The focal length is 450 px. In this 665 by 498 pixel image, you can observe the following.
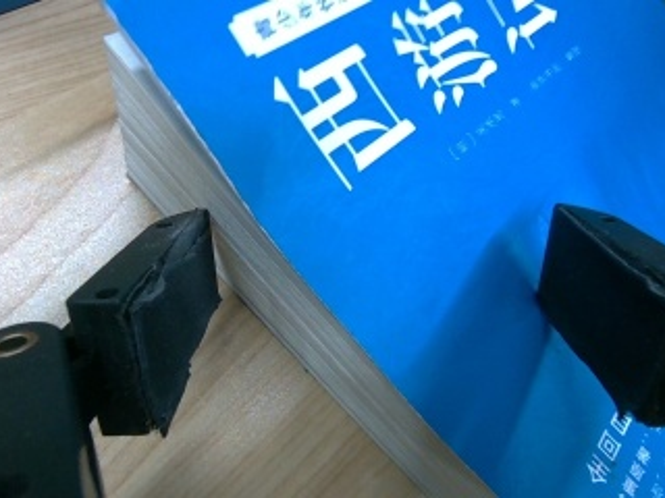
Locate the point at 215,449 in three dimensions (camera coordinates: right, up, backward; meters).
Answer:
(-0.026, -0.045, -0.102)

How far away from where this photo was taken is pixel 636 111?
0.131 metres

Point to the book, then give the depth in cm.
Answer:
(449,156), 9.8 cm

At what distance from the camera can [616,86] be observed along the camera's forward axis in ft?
0.426

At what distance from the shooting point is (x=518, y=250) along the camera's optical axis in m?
0.096

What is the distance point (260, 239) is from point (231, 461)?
54 millimetres

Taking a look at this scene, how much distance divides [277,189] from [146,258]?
0.98 inches

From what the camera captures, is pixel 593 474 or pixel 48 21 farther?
pixel 48 21

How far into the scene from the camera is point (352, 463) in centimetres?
10.8

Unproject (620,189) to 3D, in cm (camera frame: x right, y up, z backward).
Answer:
(7.6, 1.6, -11.5)

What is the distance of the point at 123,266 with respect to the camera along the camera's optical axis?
7.3 cm

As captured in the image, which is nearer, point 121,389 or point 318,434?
point 121,389

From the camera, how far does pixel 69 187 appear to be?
114 mm

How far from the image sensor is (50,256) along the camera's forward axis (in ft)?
0.353

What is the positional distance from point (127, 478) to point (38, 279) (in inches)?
1.93

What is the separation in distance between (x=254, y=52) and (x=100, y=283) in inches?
1.94

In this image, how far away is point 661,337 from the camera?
6.1cm
